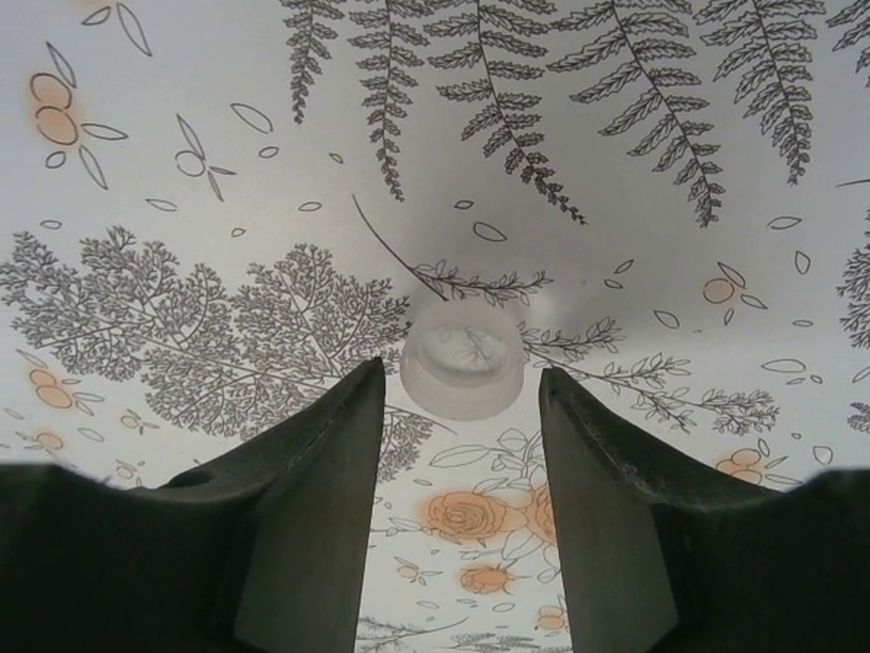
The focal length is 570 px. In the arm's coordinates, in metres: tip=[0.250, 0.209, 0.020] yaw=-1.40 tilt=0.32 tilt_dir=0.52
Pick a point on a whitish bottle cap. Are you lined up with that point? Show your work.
Whitish bottle cap: at (461, 361)
Spot straight below the gripper: (466, 349)
Offset right in the picture ≈ -0.002 m
Offset up in the picture ≈ -0.004 m
Picture right, in the arm's axes = (cos(yaw), sin(yaw)) = (cos(-1.40), sin(-1.40)) = (0.170, -0.985)
Picture up, in the arm's axes = (-sin(yaw), cos(yaw)) = (0.985, 0.170)
Move = offset right * picture right + offset up * picture up = -0.002 * (0.170, -0.985) + (-0.004) * (0.985, 0.170) = (-0.004, 0.001) m
Goal = tip + move = (0.250, 0.209) + (-0.004, 0.001) = (0.246, 0.210) m
Distance to move = sqrt((-0.004)^2 + 0.001^2) = 0.004 m
Lined up (within 0.02 m)? 0.004 < 0.02, so yes
